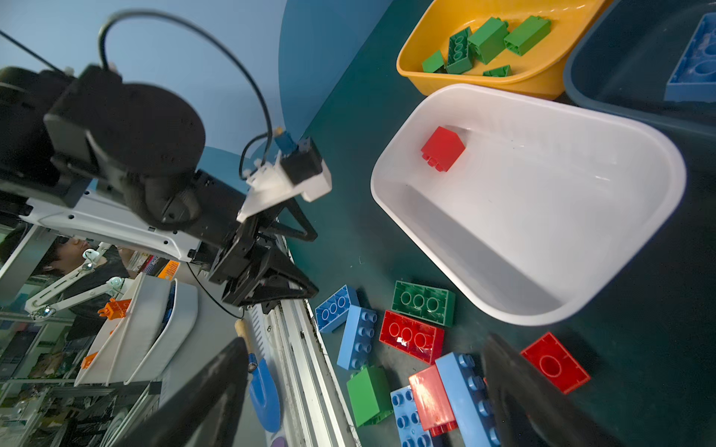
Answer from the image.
<question>From the camera's view, to sweep the red block at pixel (550, 357) away from the gripper, do you sweep to the left?
A. no
B. yes</question>
<answer>A</answer>
<question>If a point cloud filter discards everything nearer than a cutoff distance, which of the long blue brick at pixel (356, 343) or the red block at pixel (550, 357) could survive while the other is cut?
A. the red block
B. the long blue brick</question>
<answer>B</answer>
<question>If the long blue brick at pixel (356, 343) were shoved sideways into the red block at pixel (550, 357), which side of the long blue brick at pixel (356, 343) would take the hit, right or left, as the camera sees it?
A. left
B. right</question>
<answer>B</answer>
<question>If this were one lens of a stereo pair, which would show the larger disparity between left and right images: the long blue brick at pixel (356, 343) or the red block at pixel (550, 357)?
A. the long blue brick
B. the red block</question>
<answer>B</answer>
<question>The yellow tub at pixel (535, 79) would fall on which page of a book spread, left or right, if the image is printed mirrored?
A. right
B. left</question>
<answer>B</answer>
